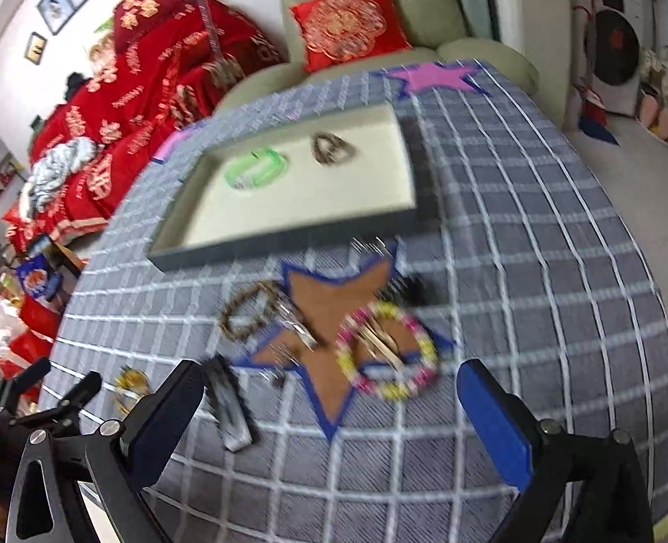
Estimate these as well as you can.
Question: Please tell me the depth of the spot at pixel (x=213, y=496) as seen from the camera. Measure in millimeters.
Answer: 164mm

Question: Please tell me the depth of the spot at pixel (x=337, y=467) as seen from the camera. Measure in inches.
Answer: 6.4in

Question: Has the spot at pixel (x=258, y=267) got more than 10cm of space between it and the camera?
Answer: yes

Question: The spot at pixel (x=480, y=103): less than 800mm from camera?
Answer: yes

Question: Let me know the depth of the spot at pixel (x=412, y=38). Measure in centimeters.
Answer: 87.7cm

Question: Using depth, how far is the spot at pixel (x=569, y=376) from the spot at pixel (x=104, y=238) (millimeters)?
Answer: 668mm

